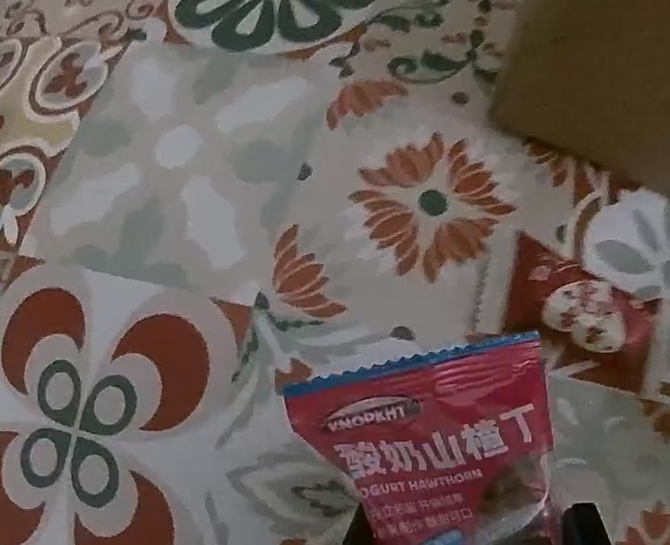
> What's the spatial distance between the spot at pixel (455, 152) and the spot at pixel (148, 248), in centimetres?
Close to 11.0 centimetres.
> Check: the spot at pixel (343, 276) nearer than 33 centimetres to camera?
yes
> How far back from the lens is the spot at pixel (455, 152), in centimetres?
Looks like 19.8 centimetres.
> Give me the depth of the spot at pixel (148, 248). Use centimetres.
About 18.2 centimetres.
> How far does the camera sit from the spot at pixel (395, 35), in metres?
Estimated at 0.222 metres.
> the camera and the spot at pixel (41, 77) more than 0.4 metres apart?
no
